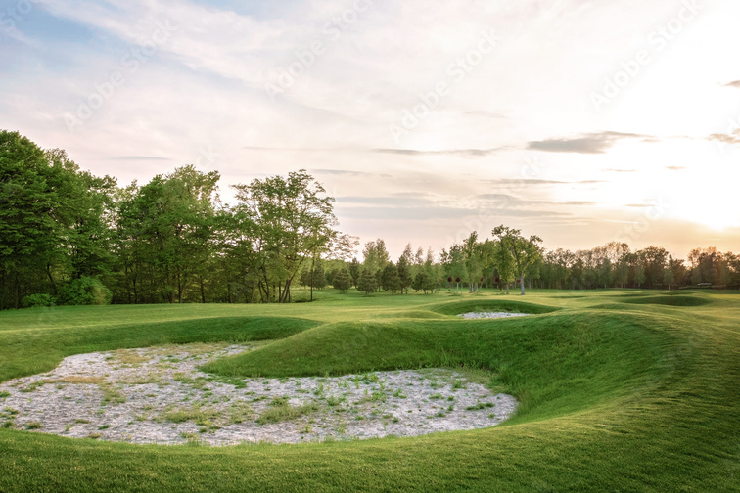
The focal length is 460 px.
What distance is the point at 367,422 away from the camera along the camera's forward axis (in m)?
13.5

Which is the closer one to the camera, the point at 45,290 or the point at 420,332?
the point at 420,332

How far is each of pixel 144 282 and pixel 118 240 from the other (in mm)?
6967

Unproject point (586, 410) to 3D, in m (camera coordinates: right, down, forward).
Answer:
(5.41, 4.09, 11.53)

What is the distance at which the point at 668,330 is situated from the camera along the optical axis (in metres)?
17.8

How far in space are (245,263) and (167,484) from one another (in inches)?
2385

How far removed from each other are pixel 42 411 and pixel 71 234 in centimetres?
3936

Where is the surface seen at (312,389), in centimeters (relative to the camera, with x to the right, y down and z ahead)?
(-207, 523, 1700)

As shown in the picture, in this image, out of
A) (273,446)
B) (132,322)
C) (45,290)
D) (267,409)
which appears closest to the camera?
(273,446)

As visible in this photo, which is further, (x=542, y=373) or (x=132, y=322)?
(x=132, y=322)

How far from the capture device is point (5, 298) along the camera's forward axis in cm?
4549

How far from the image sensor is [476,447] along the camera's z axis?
8.30 meters

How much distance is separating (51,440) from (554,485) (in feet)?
27.6

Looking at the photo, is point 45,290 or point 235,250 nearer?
point 45,290

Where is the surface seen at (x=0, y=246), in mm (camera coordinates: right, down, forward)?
(-31388, -17, 40060)

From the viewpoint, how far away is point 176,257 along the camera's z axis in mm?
57821

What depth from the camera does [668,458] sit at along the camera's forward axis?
312 inches

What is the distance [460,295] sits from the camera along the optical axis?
7734 centimetres

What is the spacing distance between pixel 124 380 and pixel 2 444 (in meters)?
10.9

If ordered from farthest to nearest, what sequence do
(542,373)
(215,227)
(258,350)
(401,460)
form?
1. (215,227)
2. (258,350)
3. (542,373)
4. (401,460)

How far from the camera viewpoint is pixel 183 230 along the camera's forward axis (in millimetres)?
59878

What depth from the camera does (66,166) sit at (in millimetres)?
56361

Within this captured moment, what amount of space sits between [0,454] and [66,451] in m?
0.86
